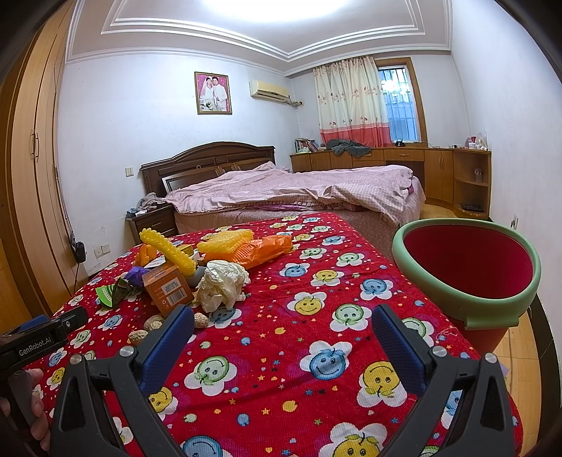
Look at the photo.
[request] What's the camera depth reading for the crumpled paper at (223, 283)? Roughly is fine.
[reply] 21 cm.
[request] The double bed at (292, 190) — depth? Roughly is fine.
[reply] 113 cm.
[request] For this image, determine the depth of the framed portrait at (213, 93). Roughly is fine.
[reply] 227 cm.
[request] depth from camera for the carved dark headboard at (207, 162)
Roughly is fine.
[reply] 239 cm.
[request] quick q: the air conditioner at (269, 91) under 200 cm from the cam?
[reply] No.
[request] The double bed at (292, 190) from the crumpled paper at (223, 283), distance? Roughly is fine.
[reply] 98 cm.
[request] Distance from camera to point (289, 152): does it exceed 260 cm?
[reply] Yes.
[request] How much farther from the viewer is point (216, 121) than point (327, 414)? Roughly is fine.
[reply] 232 cm.
